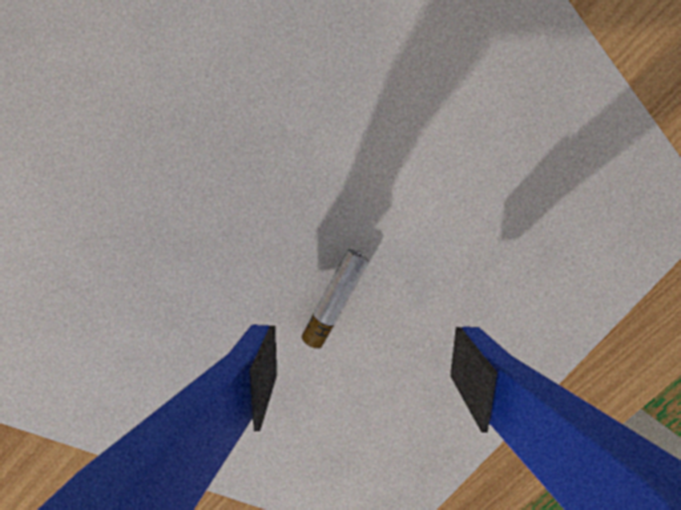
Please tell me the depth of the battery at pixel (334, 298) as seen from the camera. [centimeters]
around 12.9 centimeters
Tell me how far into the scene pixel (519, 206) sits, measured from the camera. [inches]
around 5.5 inches
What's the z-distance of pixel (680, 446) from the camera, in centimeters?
around 136.9 centimeters
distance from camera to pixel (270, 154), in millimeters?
around 117 millimeters
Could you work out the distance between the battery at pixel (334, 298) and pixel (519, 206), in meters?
around 0.092 meters
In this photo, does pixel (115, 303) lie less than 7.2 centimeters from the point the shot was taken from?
no
